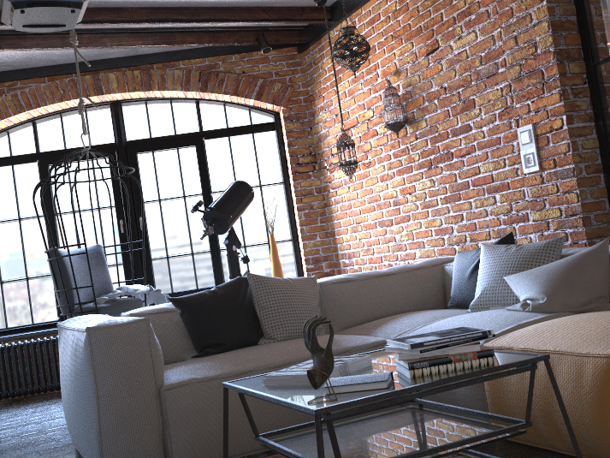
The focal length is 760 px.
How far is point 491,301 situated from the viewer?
12.0 ft

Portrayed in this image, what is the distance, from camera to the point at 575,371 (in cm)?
247

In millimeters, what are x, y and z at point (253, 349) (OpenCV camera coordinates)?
(-241, 566, 3562)

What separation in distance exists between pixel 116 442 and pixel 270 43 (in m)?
4.14

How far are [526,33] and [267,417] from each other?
2461mm

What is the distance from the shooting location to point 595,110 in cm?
400

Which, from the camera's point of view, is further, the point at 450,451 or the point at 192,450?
the point at 192,450

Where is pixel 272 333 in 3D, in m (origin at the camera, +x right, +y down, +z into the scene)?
(-0.16, 0.52, 3.75)

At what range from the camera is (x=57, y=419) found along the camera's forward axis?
485 cm

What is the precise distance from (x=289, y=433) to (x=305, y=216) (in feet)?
11.4

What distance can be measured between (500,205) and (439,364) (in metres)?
2.50

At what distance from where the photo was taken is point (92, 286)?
471 centimetres

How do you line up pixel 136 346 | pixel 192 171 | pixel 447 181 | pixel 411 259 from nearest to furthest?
pixel 136 346 < pixel 447 181 < pixel 411 259 < pixel 192 171

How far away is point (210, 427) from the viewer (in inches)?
123

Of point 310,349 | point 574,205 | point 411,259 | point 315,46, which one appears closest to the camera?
point 310,349

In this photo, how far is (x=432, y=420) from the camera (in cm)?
253

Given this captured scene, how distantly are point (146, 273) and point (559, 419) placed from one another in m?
4.69

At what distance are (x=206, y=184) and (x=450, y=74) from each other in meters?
2.75

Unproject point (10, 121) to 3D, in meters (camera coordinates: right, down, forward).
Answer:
(-2.52, -0.92, 6.43)

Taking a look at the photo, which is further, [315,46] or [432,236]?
[315,46]

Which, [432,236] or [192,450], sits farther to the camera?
[432,236]

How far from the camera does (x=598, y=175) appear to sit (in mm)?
3982

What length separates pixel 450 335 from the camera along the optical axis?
2236mm
